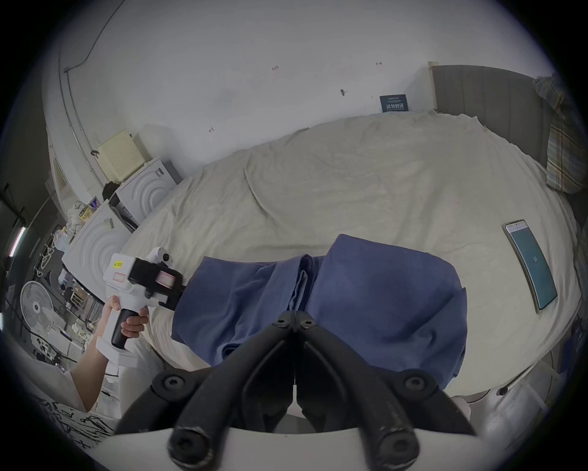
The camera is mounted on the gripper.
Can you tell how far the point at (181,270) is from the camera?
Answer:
Approx. 356 mm.
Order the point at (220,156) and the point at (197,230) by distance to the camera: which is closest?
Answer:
The point at (197,230).
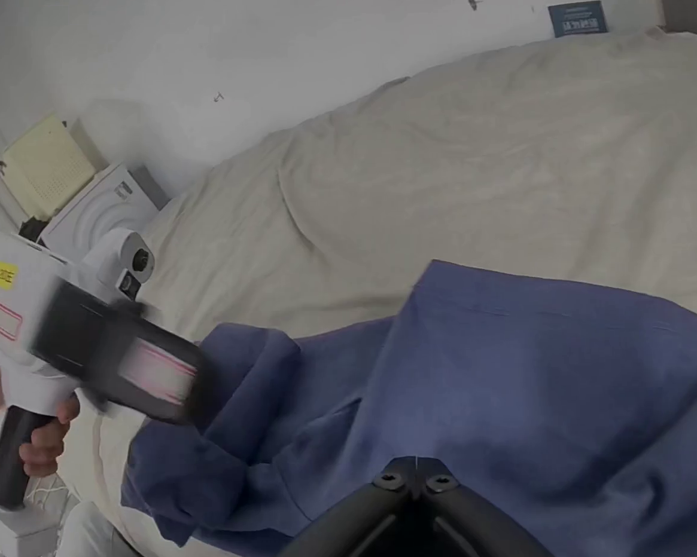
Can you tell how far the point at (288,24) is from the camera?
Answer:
Approx. 960 mm.
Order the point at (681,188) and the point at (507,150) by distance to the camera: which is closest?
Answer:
The point at (681,188).
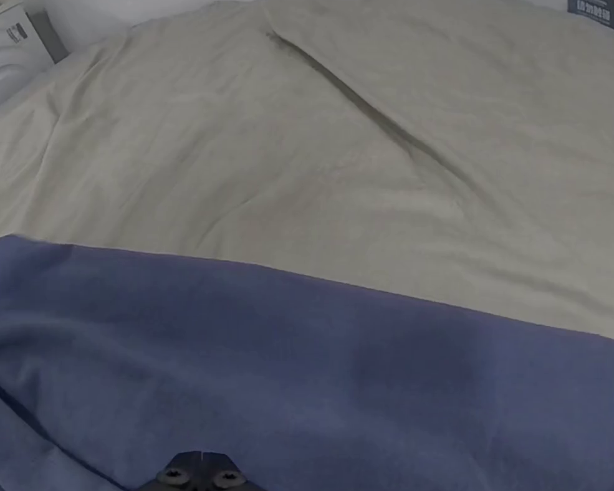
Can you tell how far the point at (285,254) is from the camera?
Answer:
Approx. 197 mm.
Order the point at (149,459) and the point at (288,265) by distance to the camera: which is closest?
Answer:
The point at (149,459).
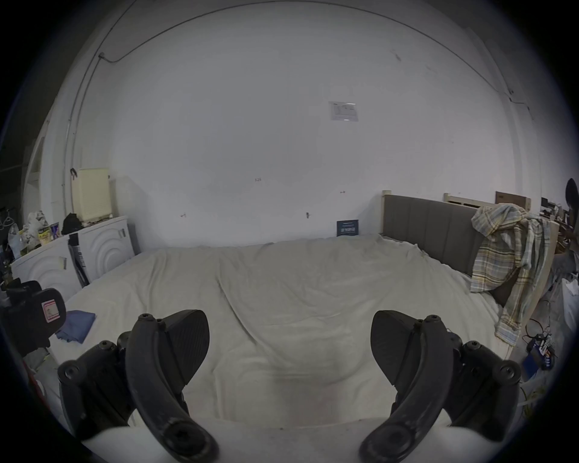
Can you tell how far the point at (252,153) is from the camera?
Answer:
Approx. 1120 mm.
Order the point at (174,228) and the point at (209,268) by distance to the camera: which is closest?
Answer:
The point at (209,268).
